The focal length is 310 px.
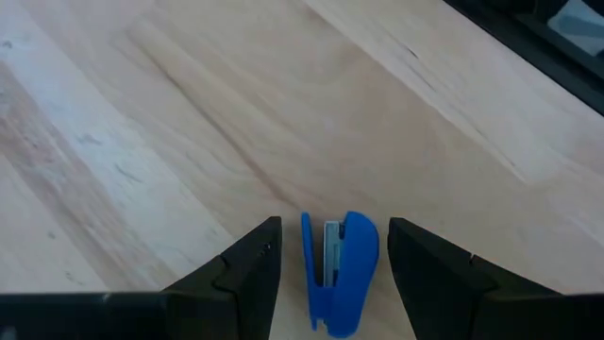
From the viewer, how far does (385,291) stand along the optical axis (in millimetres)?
104

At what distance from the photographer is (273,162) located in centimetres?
11.7

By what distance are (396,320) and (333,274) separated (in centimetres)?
2.8

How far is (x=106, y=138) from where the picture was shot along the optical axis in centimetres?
12.3

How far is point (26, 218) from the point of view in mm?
117

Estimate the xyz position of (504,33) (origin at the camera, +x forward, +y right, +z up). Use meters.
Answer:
(0.125, 0.083, 0.058)

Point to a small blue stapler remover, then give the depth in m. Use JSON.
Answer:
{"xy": [335, 269], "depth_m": 0.099}

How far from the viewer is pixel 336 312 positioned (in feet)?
0.31

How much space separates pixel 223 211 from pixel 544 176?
0.390ft

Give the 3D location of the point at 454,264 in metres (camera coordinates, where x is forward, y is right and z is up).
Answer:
(0.070, 0.034, -0.021)

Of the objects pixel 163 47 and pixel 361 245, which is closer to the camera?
pixel 361 245

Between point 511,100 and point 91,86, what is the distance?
17.3 centimetres

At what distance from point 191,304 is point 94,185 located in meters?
0.10

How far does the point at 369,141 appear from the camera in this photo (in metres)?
0.12

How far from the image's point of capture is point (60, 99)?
0.422 ft

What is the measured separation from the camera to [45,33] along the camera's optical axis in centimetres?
13.7
